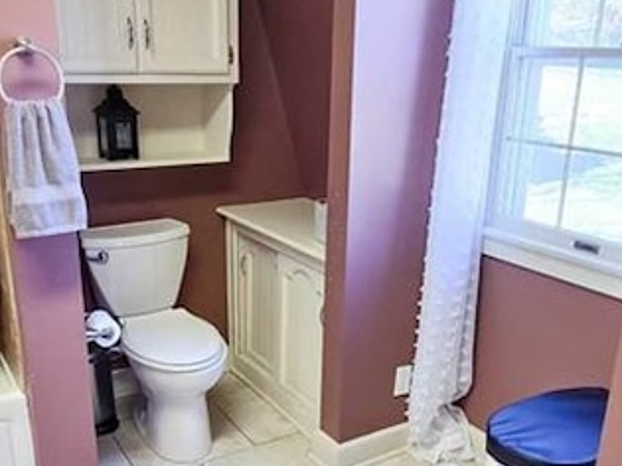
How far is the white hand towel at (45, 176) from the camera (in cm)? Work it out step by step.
Edges: (37, 99), (49, 237)
Real span ≈ 34.2 cm
Span in the image = √((49 - 37)² + (237 - 99)²) = 139 px
Focal length ≈ 670 px
Distance = focal length · real span / span in the image = 670 · 34.2 / 139 = 164.8 cm
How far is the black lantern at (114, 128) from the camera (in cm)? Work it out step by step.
Edges: (114, 84), (119, 162)
Real span ≈ 29.6 cm
Span in the image = √((119 - 114)² + (162 - 84)²) = 78 px
Distance = focal length · real span / span in the image = 670 · 29.6 / 78 = 254.3 cm
